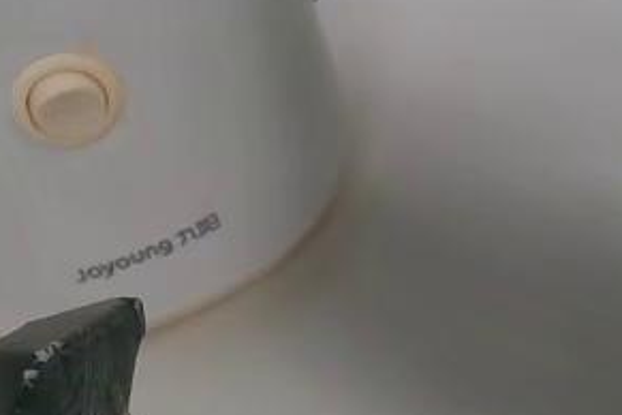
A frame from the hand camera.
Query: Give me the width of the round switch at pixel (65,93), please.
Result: 2.2 centimeters
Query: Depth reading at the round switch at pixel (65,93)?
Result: 17.9 centimeters
